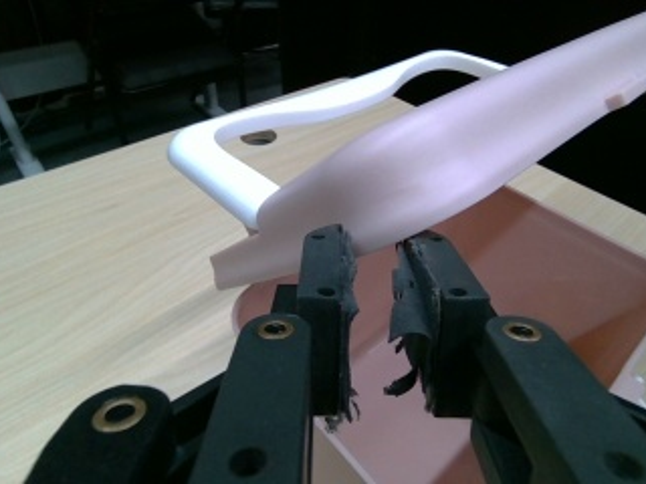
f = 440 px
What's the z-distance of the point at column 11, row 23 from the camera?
163.7 centimetres or so.

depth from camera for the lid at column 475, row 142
9.4 centimetres, roughly.

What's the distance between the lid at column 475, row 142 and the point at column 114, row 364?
Approximately 33.3 centimetres.

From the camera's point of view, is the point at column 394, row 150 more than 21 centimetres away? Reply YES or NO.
NO

